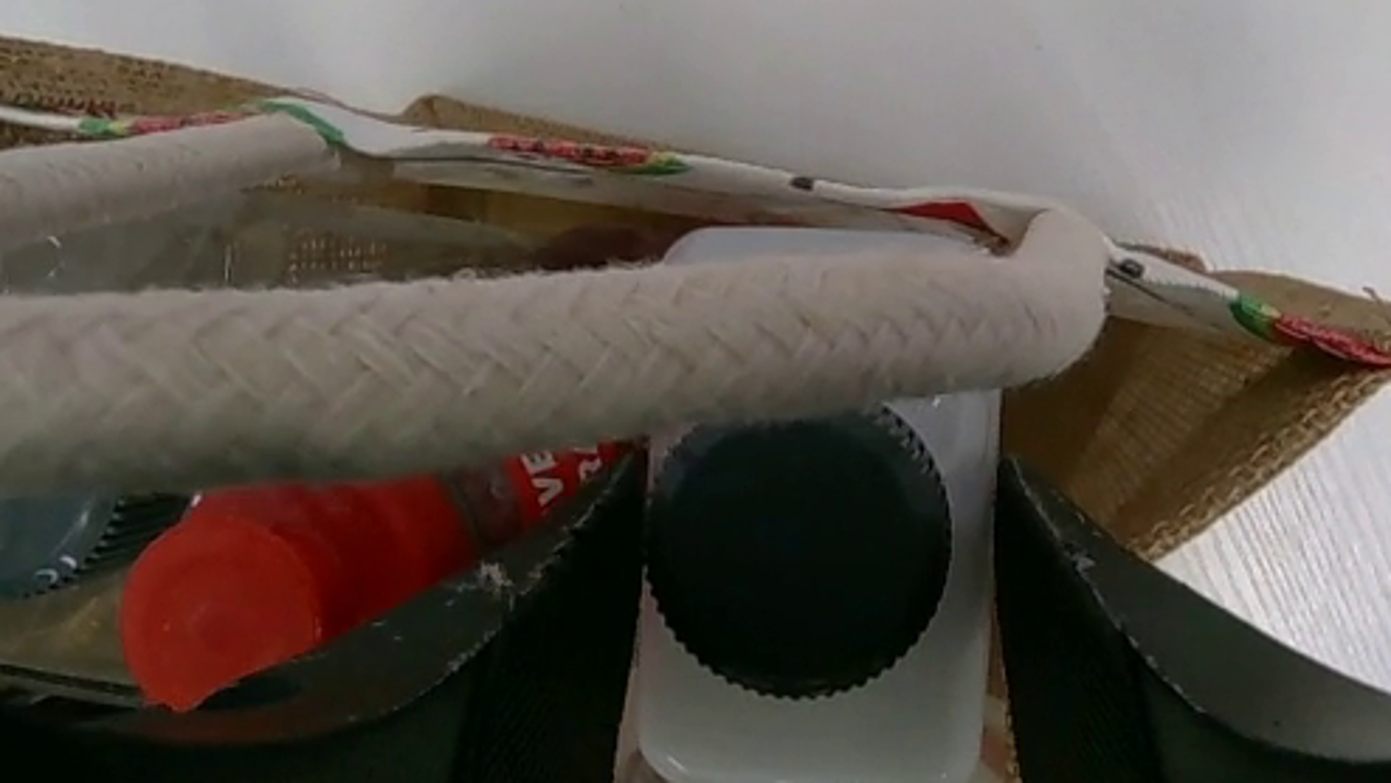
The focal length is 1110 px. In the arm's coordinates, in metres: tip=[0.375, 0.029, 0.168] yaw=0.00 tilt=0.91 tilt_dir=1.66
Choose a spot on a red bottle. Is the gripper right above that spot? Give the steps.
Red bottle: at (226, 598)
Where the gripper would land: (817, 474)
Gap right in the image ≈ -0.051 m
Gap up in the image ≈ -0.008 m
Image right, in the arm's axes = (cos(yaw), sin(yaw)) = (cos(0.00), sin(0.00)) = (1.000, 0.000)
Image up, in the arm's axes = (-sin(yaw), cos(yaw)) = (0.000, 1.000)
Move = gap right · image right + gap up · image up = -0.051 · (1.000, 0.000) + (-0.008) · (0.000, 1.000) = (-0.051, -0.008) m
Goal = tip + move = (0.375, 0.029) + (-0.051, -0.008) = (0.324, 0.021) m
Distance to move = √((-0.051)² + (-0.008)²) = 0.052 m
Lined up (within 0.02 m)? 0.052 ≥ 0.02, so no
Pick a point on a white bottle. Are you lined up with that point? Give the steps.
White bottle: at (803, 725)
Where the gripper would land: (817, 474)
Gap right in the image ≈ -0.001 m
Gap up in the image ≈ -0.032 m
Image right, in the arm's axes = (cos(yaw), sin(yaw)) = (cos(0.00), sin(0.00)) = (1.000, 0.000)
Image up, in the arm's axes = (-sin(yaw), cos(yaw)) = (0.000, 1.000)
Move = gap right · image right + gap up · image up = -0.001 · (1.000, 0.000) + (-0.032) · (0.000, 1.000) = (-0.001, -0.032) m
Goal = tip + move = (0.375, 0.029) + (-0.001, -0.032) = (0.374, -0.003) m
Distance to move = √((-0.001)² + (-0.032)²) = 0.032 m
Lined up (within 0.02 m)? 0.032 ≥ 0.02, so no
